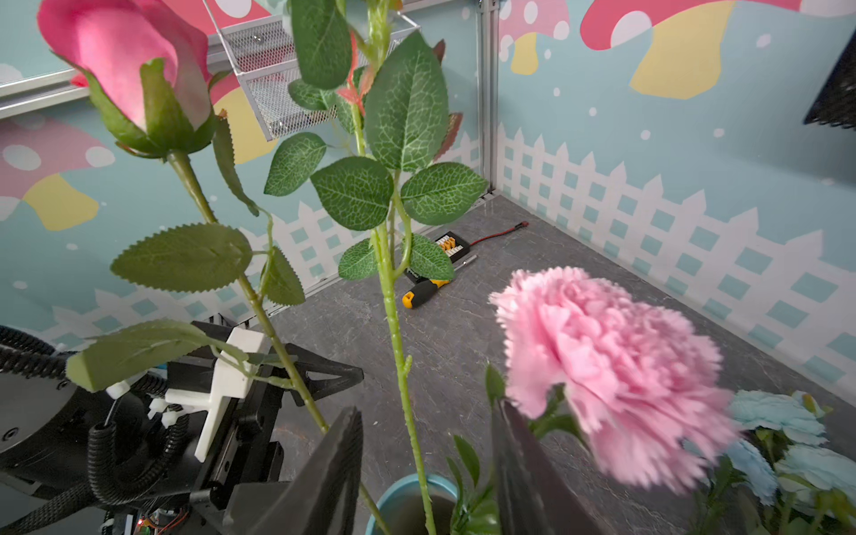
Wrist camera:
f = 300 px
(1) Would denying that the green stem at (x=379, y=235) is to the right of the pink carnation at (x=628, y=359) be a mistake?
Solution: no
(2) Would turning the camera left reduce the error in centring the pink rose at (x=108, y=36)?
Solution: yes
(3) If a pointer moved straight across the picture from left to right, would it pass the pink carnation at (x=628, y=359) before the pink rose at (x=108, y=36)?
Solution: no
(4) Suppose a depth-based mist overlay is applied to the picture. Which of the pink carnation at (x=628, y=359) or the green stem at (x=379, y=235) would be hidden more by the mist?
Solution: the green stem
